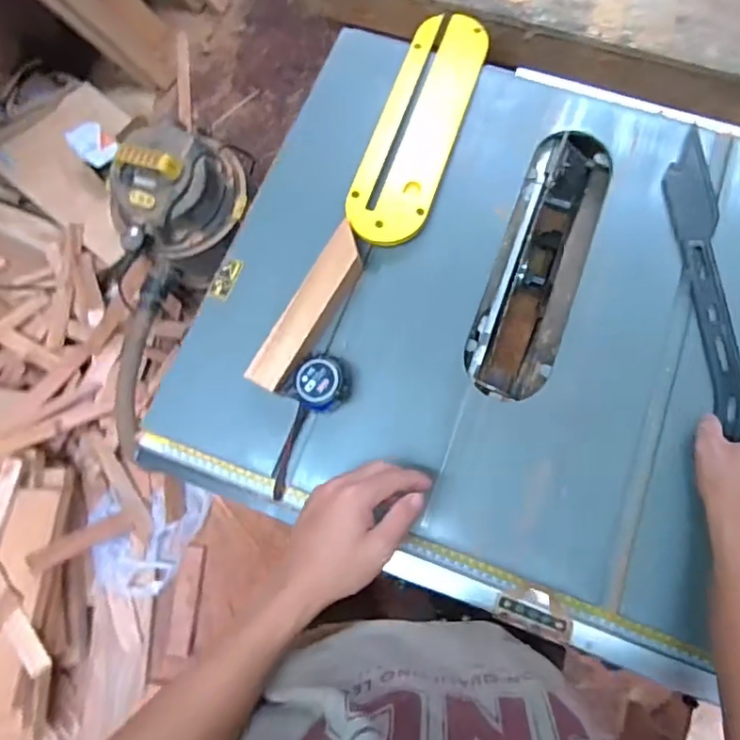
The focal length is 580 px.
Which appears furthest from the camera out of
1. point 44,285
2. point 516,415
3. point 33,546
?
point 44,285

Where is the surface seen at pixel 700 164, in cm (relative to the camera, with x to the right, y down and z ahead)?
(40.3, -25.0, 63.0)

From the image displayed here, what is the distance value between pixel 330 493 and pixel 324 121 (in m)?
0.463

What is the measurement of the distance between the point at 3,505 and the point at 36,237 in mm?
837

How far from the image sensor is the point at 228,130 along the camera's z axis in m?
1.900

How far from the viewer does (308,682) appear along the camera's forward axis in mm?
474

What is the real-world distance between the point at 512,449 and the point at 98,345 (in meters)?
1.372

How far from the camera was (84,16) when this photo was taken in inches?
69.46

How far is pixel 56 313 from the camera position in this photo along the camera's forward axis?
5.696 ft

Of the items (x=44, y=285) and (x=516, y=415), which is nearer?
(x=516, y=415)

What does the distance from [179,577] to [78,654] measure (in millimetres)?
278

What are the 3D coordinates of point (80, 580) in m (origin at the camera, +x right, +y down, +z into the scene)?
(-0.671, 0.485, 1.576)

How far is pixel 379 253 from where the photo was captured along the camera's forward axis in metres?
0.664

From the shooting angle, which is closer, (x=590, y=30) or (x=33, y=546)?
(x=590, y=30)

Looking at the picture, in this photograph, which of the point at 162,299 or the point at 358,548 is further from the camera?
the point at 162,299

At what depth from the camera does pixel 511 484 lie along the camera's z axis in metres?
0.613

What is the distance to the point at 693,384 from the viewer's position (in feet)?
1.924

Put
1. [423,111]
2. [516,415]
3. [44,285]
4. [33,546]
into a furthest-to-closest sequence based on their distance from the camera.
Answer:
[44,285] > [33,546] > [423,111] > [516,415]

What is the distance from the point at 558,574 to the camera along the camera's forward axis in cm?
58.8

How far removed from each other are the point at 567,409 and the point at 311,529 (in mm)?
298

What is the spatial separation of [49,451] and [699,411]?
1.517 metres

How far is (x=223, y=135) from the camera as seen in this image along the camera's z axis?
1901 mm

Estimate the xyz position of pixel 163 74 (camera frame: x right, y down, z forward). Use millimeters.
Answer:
(-680, -1001, 1956)
